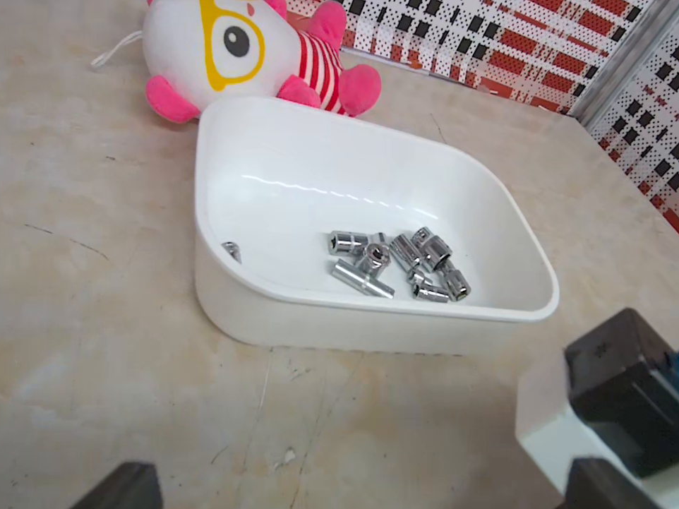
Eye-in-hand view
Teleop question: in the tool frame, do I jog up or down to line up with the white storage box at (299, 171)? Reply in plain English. In the end effector's frame, pointing straight at the white storage box at (299, 171) requires the gripper to move down.
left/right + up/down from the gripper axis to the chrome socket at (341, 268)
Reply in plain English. To center the chrome socket at (341, 268) on the tool axis, the gripper moves 1.3 cm left and 9.5 cm down.
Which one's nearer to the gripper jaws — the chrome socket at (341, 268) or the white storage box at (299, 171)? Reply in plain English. Of the white storage box and the chrome socket at (341, 268), the fingertips are closer to the chrome socket.
